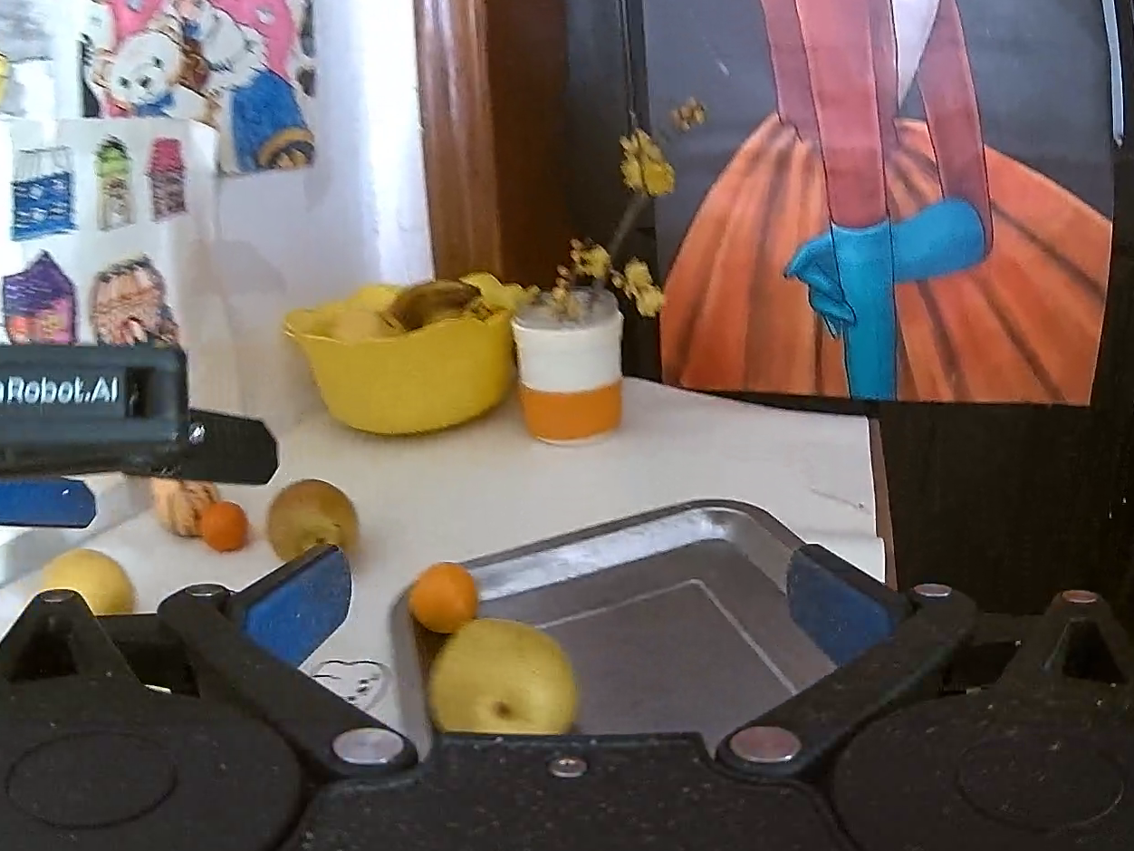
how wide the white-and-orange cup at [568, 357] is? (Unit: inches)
Roughly 3.0in

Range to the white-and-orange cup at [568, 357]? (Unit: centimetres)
Roughly 49.2cm

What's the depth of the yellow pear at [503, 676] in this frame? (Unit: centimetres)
Roughly 21.4cm

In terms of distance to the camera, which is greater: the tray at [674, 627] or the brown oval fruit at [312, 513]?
The brown oval fruit

